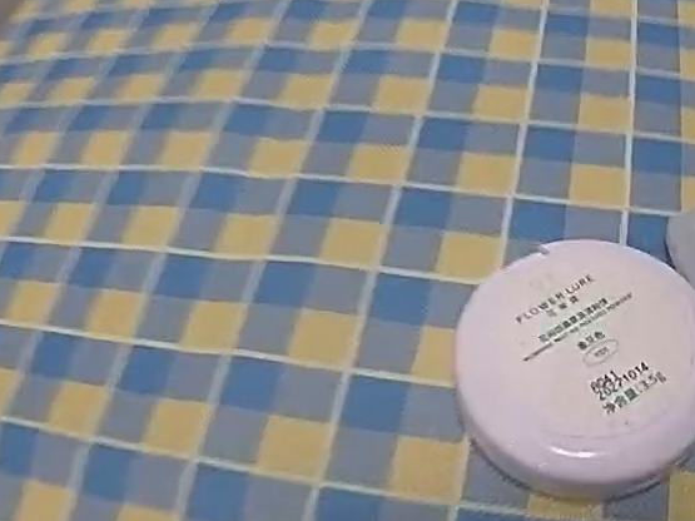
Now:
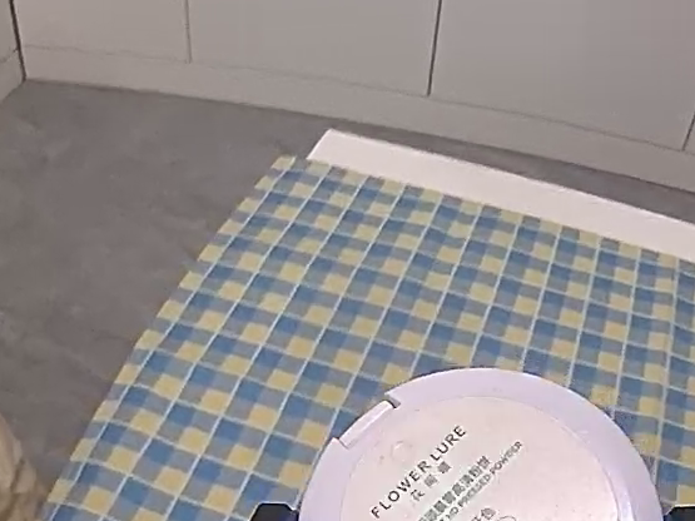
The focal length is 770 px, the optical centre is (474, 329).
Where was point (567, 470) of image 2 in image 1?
moved
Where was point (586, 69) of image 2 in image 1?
out of view
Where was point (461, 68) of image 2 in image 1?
out of view
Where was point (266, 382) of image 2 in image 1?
out of view
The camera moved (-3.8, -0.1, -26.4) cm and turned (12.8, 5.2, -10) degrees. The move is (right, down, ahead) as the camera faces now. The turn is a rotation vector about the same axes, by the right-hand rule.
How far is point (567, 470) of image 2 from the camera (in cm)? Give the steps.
Same point in image 1: it moved, so can't triangulate
Estimated depth: about 11.4 cm
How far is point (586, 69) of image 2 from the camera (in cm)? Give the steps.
Same point in image 1: out of view, so can't triangulate
Estimated depth: about 124.5 cm
